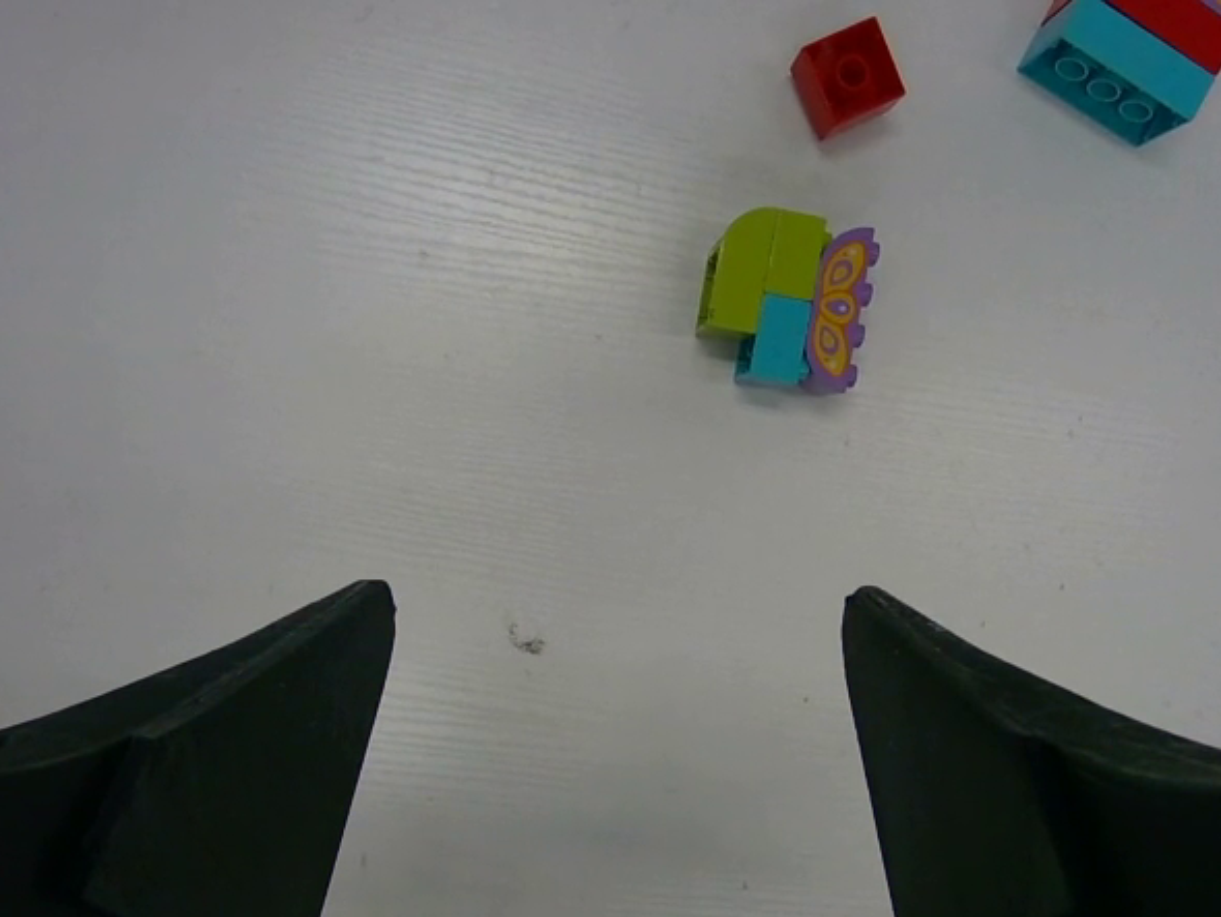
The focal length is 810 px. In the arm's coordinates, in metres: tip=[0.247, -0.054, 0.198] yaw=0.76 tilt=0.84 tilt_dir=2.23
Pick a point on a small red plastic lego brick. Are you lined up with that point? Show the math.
Small red plastic lego brick: at (845, 73)
Where the gripper would land if lowered straight down: (576, 527)
Gap right in the image: about 0.100 m
Gap up in the image: about 0.175 m
Image right, in the arm's axes = (cos(yaw), sin(yaw)) = (cos(0.76), sin(0.76)) = (0.725, 0.689)
Image up, in the arm's axes = (-sin(yaw), cos(yaw)) = (-0.689, 0.725)
Move = gap right * image right + gap up * image up = 0.100 * (0.725, 0.689) + 0.175 * (-0.689, 0.725) = (-0.048, 0.196) m
New position = tip + move = (0.247, -0.054) + (-0.048, 0.196) = (0.199, 0.142) m
Distance to move = sqrt((-0.048)^2 + 0.196^2) = 0.202 m
Lined up (within 0.02 m)? 0.202 >= 0.02, so no
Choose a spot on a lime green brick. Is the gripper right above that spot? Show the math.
Lime green brick: at (799, 232)
Where the gripper would land if lowered straight down: (576, 527)
Gap right in the image: about 0.081 m
Gap up in the image: about 0.112 m
Image right, in the arm's axes = (cos(yaw), sin(yaw)) = (cos(0.76), sin(0.76)) = (0.725, 0.689)
Image up, in the arm's axes = (-sin(yaw), cos(yaw)) = (-0.689, 0.725)
Move = gap right * image right + gap up * image up = 0.081 * (0.725, 0.689) + 0.112 * (-0.689, 0.725) = (-0.018, 0.137) m
New position = tip + move = (0.247, -0.054) + (-0.018, 0.137) = (0.229, 0.083) m
Distance to move = sqrt((-0.018)^2 + 0.137^2) = 0.138 m
Lined up (within 0.02 m)? 0.138 >= 0.02, so no
